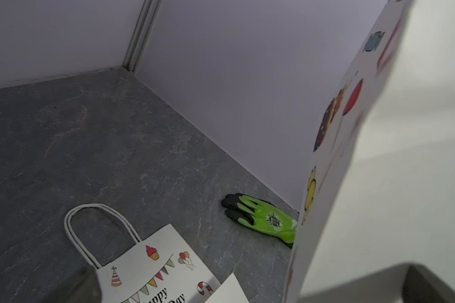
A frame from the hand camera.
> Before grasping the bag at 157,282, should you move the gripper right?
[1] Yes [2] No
2
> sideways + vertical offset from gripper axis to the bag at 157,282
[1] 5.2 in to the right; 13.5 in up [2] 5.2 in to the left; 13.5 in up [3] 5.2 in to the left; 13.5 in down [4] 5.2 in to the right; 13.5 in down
3
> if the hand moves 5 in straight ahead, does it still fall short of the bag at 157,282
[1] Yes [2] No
1
